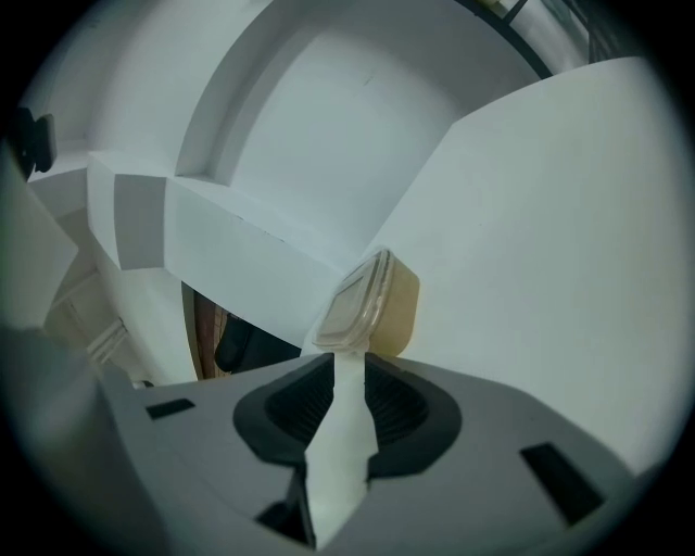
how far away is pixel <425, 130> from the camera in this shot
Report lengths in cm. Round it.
around 42 cm
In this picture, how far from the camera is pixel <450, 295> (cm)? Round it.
around 12 cm
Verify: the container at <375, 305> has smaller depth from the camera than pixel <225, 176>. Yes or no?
yes
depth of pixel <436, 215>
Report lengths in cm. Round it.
around 20 cm
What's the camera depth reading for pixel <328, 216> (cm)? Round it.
around 58 cm
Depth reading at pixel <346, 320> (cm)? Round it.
around 16 cm
